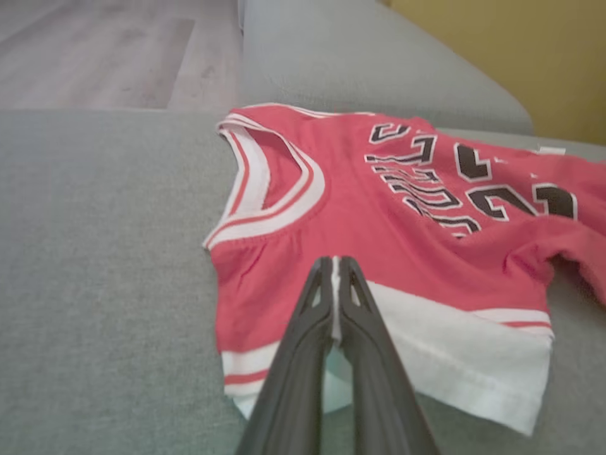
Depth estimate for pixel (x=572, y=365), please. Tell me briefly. The camera sees pixel (x=572, y=365) at a depth of 5.6in.
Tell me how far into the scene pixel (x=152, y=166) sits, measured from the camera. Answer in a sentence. From where the picture was taken, pixel (x=152, y=166) is about 8.9in away.
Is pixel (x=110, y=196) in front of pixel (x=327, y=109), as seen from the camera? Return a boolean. True
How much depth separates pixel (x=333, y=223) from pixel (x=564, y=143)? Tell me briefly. With pixel (x=333, y=223) set to zero depth, pixel (x=564, y=143) sits at 8.9in.
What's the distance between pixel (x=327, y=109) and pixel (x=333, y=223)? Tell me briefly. Taking depth into account, pixel (x=327, y=109) and pixel (x=333, y=223) are 13.9in apart.
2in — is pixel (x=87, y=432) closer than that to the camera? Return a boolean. False
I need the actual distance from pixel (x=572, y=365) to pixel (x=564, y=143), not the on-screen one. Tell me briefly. A string stretched from pixel (x=572, y=365) to pixel (x=564, y=143) would measure 16.1in.
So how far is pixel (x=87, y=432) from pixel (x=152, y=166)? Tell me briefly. The real-world distance between pixel (x=87, y=432) and pixel (x=152, y=166) is approximately 6.5in.
